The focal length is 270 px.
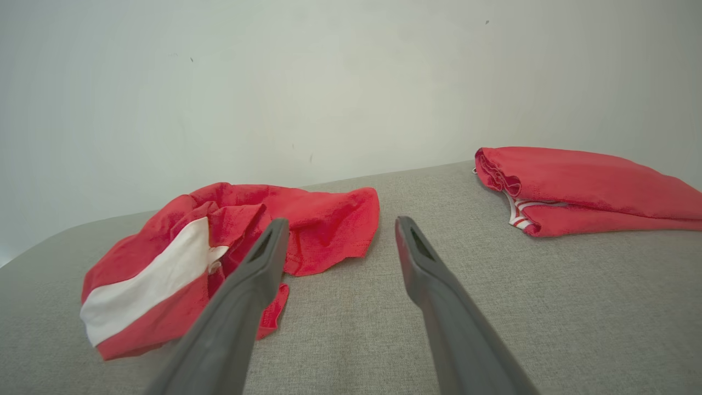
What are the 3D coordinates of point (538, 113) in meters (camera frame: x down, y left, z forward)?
(-0.211, -0.383, 0.541)

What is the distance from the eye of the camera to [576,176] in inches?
10.79

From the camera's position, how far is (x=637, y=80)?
498 millimetres

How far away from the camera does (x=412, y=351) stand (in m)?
0.184

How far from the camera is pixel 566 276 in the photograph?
0.698 feet

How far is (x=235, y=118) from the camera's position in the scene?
588 millimetres

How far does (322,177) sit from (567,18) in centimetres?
55.7

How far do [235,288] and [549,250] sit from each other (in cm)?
26.6

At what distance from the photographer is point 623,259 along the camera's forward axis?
217mm

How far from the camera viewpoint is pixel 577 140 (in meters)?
0.560

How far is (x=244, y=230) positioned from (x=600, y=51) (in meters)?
0.692

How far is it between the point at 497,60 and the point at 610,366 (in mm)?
534

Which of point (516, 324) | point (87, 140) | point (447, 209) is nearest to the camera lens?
point (516, 324)

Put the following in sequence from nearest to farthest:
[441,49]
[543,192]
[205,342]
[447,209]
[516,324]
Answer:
[205,342]
[516,324]
[543,192]
[447,209]
[441,49]

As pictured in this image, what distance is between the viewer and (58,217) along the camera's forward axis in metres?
0.753

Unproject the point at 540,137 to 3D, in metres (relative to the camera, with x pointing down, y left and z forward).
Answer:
(-0.167, -0.401, 0.563)

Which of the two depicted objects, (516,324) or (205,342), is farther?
(516,324)

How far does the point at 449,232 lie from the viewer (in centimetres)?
27.9

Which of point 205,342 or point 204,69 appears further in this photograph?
point 204,69

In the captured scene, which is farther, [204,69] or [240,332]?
[204,69]

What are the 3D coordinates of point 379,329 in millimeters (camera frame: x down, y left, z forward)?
(85, -21, 203)

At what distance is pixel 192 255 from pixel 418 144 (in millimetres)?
511

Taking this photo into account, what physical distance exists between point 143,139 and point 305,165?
0.390 m
